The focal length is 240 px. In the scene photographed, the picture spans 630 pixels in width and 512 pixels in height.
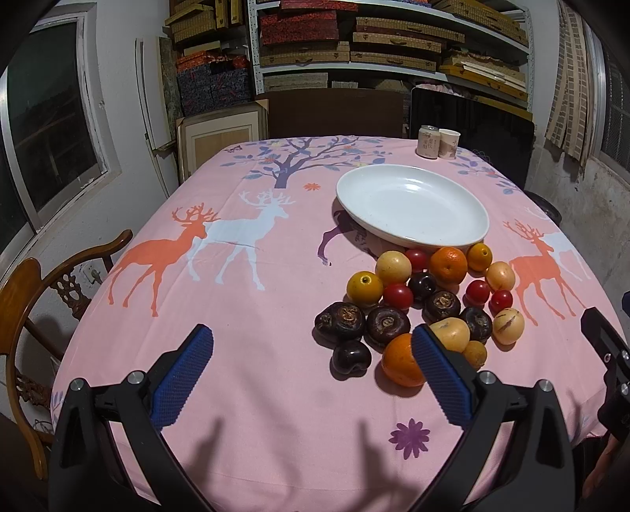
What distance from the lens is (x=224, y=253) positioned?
312 mm

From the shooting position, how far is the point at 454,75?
0.96 metres

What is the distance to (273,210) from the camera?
392 millimetres

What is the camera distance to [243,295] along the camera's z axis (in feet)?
0.85

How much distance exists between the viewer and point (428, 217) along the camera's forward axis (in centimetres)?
35.5

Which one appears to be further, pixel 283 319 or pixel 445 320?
pixel 283 319

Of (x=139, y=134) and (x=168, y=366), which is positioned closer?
(x=168, y=366)

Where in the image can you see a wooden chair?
[43, 284]

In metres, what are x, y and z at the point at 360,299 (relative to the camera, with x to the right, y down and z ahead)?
(0.048, 0.039, 0.230)

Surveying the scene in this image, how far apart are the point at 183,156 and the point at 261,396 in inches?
66.30

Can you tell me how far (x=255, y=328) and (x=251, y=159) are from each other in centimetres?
50.8

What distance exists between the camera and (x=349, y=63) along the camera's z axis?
106.6 cm

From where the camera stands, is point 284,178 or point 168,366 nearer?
point 168,366

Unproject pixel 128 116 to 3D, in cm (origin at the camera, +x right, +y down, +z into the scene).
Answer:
(-105.6, -82.6, 91.2)

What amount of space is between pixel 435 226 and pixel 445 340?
0.21 metres

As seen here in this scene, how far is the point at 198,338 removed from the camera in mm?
94

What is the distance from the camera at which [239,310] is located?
9.58 inches

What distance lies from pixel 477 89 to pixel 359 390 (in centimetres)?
180.1

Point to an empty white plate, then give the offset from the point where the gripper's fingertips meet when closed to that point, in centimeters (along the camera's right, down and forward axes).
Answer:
(453,229), offset (22.2, -8.3, 20.0)
